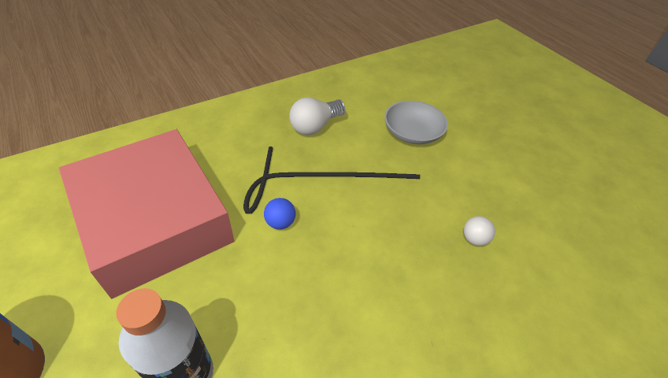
Checking: how far is the ball at (479, 231) from my camera right now? Answer: 48.9 centimeters.
Is the distance from the camera to the bottle at (161, 338) smaller than the distance from the camera to the point at (10, 100)? (yes/no) Answer: Yes.
what is distance of the bowl at (415, 122) to the camera Answer: 66.8 centimeters.
Compare the depth of the bulb at (313, 114) and the point at (99, 275). Which is farther? Answer: The bulb at (313, 114).
Please identify which of the point at (154, 298) and the point at (633, 368) is nearest the camera. Answer: The point at (154, 298).
Which is closer to where the photo was taken from, the point at (145, 125) or the point at (63, 93)? Answer: The point at (145, 125).
Please tell me the depth of the point at (102, 136) as seen from the camera. Answer: 61.1 centimeters.
If you measured straight from the ball at (479, 231) to the bottle at (161, 338) with a ruler, what would you get? Answer: 36.4 centimeters.
